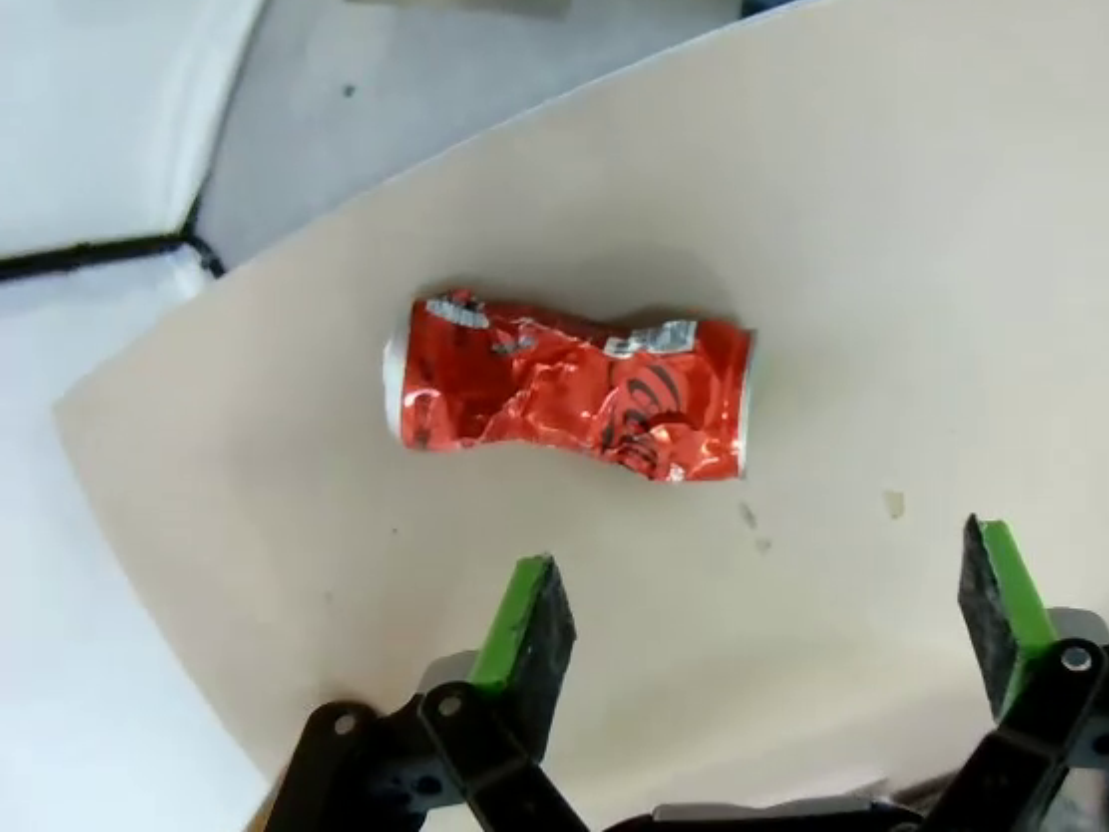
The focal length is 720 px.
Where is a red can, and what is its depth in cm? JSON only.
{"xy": [567, 416], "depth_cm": 23.3}
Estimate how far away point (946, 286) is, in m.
0.251
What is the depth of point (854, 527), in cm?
27.3
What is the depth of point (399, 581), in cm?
29.5
